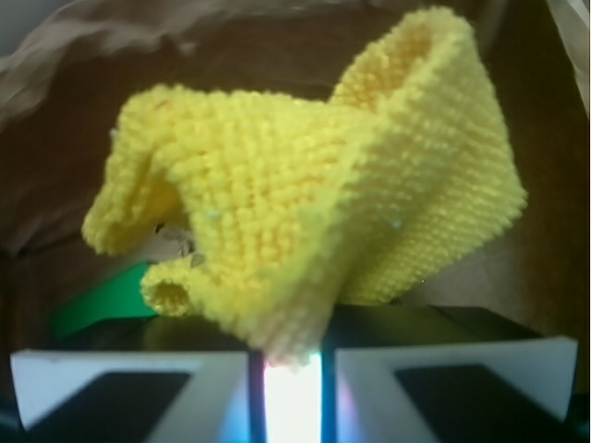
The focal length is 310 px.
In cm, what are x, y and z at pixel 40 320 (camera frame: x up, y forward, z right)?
(-5.1, 15.4, -13.0)

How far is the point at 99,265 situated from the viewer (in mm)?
161

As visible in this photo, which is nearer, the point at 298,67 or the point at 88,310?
the point at 298,67

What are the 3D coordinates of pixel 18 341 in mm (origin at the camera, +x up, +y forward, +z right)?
(-61, 145, -137)

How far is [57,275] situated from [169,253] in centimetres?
6.6

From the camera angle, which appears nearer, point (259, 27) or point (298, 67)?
point (259, 27)

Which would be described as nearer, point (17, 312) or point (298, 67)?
point (298, 67)

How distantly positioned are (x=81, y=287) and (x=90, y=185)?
5.6cm

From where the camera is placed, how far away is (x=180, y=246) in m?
0.162

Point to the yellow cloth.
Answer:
(314, 212)

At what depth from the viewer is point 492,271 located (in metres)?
0.153

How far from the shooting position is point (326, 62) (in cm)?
11.2

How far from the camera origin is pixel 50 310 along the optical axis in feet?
0.513

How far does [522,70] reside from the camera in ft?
0.288

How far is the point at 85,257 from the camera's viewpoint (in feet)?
0.535

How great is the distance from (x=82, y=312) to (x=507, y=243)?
0.741 ft

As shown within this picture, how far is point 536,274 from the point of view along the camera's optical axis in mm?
143

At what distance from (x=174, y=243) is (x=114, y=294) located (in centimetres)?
4.1
